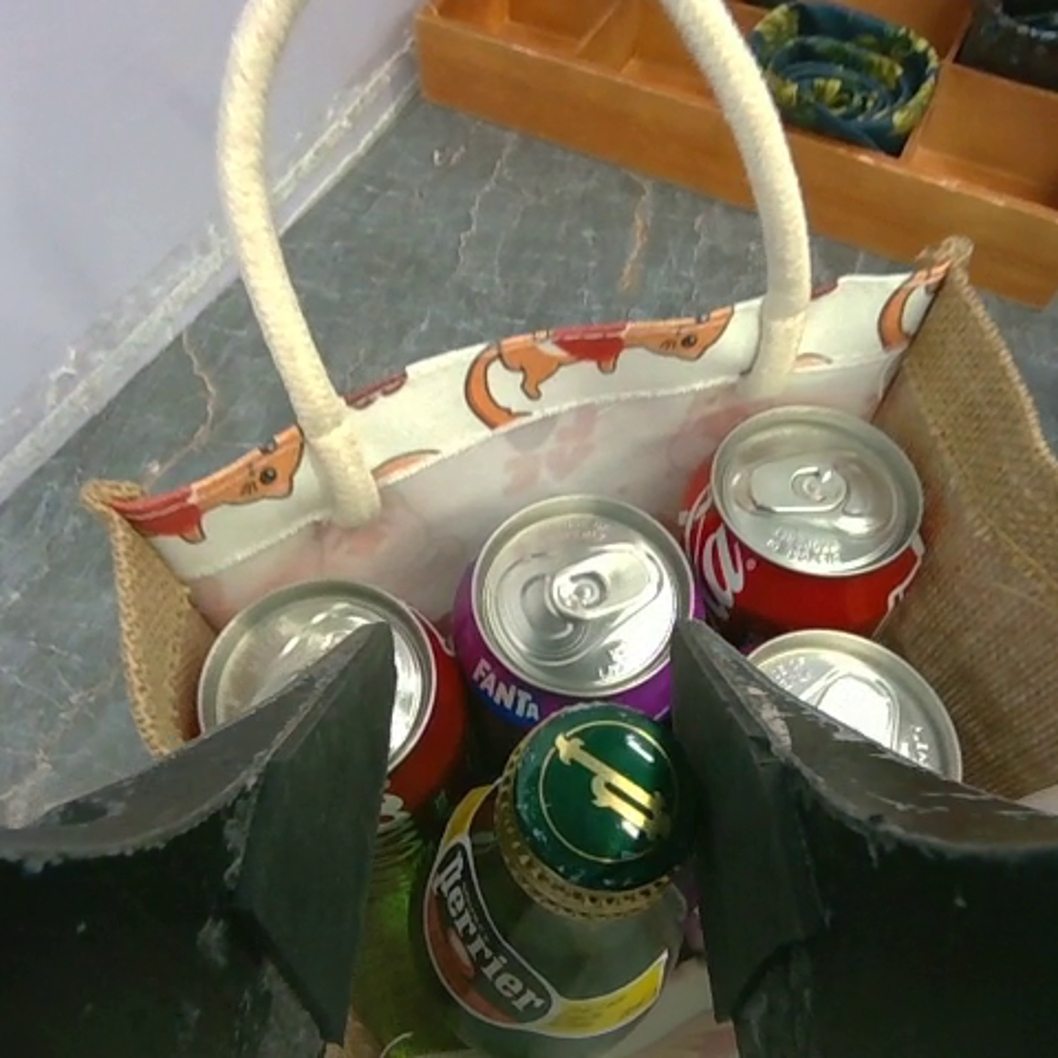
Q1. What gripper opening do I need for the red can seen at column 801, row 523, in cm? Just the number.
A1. 5.9

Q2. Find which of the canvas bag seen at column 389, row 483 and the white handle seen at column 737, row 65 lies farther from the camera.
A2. canvas bag

